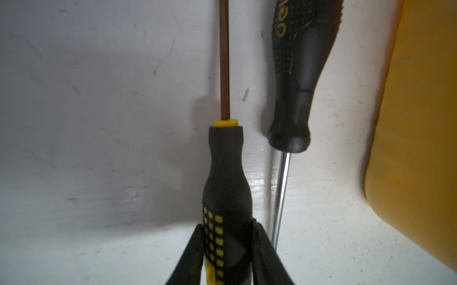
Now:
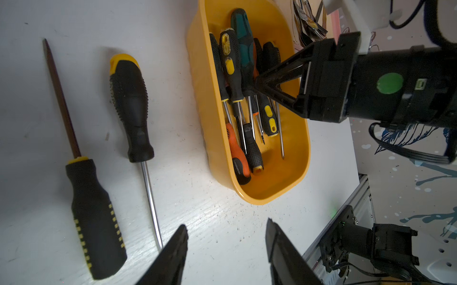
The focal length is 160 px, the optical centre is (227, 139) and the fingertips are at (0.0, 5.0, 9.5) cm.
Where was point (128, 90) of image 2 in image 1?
[321, 8]
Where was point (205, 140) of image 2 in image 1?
[376, 133]
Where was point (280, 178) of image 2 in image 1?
out of view
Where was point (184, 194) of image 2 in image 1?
[314, 205]
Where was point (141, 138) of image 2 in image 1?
[300, 114]
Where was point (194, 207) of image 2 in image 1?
[321, 226]
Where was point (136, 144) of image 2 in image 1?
[291, 122]
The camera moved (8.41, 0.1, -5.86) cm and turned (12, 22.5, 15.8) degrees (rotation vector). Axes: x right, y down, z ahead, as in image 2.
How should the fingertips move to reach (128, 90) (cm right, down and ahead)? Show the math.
In image 1: (321, 8)
Lens distortion: small
With the camera's turn undone = (321, 8) rotated by (-12, -22.5, -15.8) degrees = (218, 57)
Disparity in x = 218 - 128 = 90 px
Pixels from centre = 218 - 227 = -9 px
Depth = (focal length * move right - pixels from centre * move ahead) / disparity = (160 * 8.41 - (-9) * (-5.86)) / 90 = (1345.6 - 52.74) / 90 = 1292.86 / 90 = 14.4 cm
Right of the camera: about -8.9 cm
Down from the camera: about -4.2 cm
Offset = (right, down, depth) - fingertips = (-8.9, -4.2, 14.4) - (0.0, 5.0, 9.5) = (-8.9, -9.2, 4.9) cm
Would the fingertips close on that exact spot? no
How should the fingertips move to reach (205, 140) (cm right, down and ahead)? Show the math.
In image 1: (376, 133)
Lens distortion: small
With the camera's turn undone = (376, 133) rotated by (-12, -22.5, -15.8) degrees = (285, 140)
Disparity in x = 285 - 205 = 80 px
Pixels from centre = 285 - 227 = 58 px
Depth = (focal length * move right - pixels from centre * move ahead) / disparity = (160 * 8.41 - 58 * (-5.86)) / 80 = (1345.6 - (-339.88)) / 80 = 1685.48 / 80 = 21.1 cm
Right of the camera = (x - centre x) * depth / focal length = (205 - 227) * 21.1 / 160 = -2.9 cm
Down from the camera = (y - centre y) * depth / focal length = (140 - 139) * 21.1 / 160 = 0.1 cm
Offset = (right, down, depth) - fingertips = (-2.9, 0.1, 21.1) - (0.0, 5.0, 9.5) = (-2.9, -4.9, 11.6) cm
Would the fingertips close on that exact spot? no
